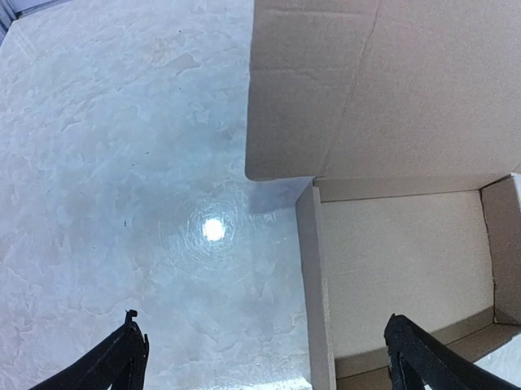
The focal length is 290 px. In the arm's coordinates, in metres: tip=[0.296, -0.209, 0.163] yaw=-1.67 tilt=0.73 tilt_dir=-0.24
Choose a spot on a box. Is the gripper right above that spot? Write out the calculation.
Box: pixel (386, 101)
Spot straight below the gripper: (242, 299)
Gap right in the picture ~ 0.071 m
Gap up in the picture ~ 0.111 m
Picture right, in the arm's axes = (cos(yaw), sin(yaw)) = (cos(-1.67), sin(-1.67)) = (-0.099, -0.995)
Picture up, in the arm's axes = (-sin(yaw), cos(yaw)) = (0.995, -0.099)
Move = gap right * picture right + gap up * picture up = 0.071 * (-0.099, -0.995) + 0.111 * (0.995, -0.099) = (0.103, -0.082) m
New position = tip + move = (0.296, -0.209) + (0.103, -0.082) = (0.399, -0.291) m
Distance to move = sqrt(0.103**2 + (-0.082)**2) = 0.132 m
Lined up (within 0.02 m)? 0.132 >= 0.02, so no
